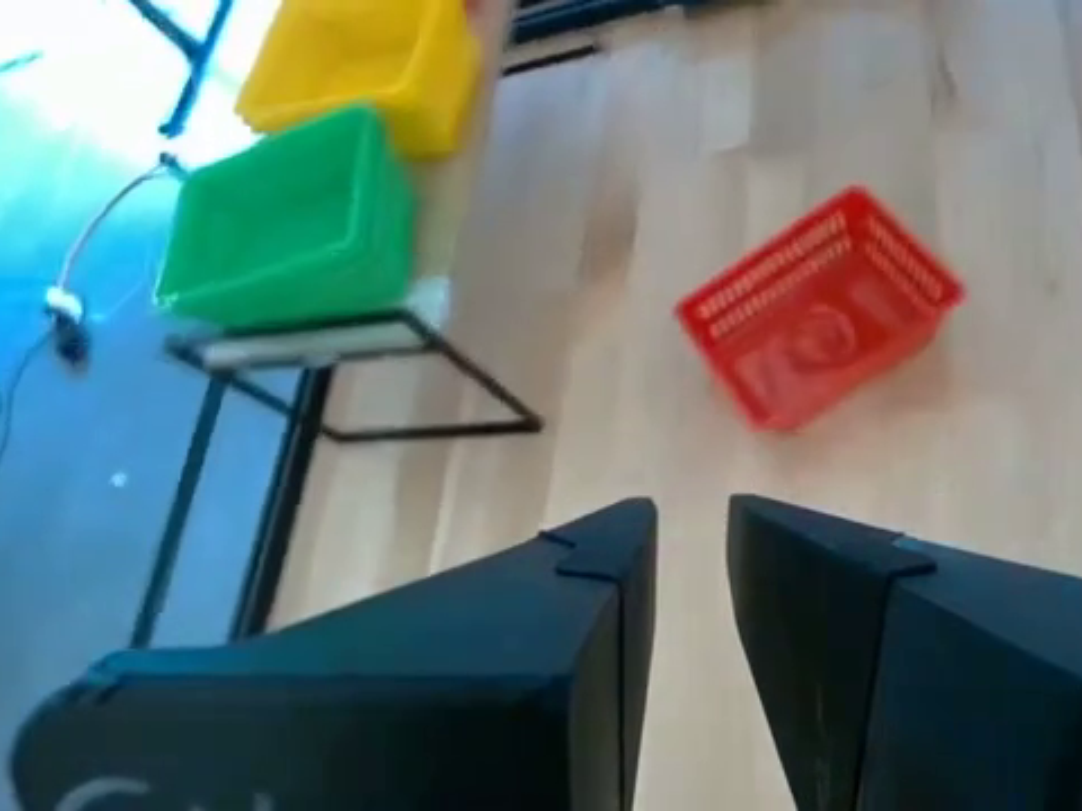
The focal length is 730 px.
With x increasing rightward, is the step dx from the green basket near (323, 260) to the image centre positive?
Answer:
Yes
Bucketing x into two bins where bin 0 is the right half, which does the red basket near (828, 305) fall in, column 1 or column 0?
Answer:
Column 0
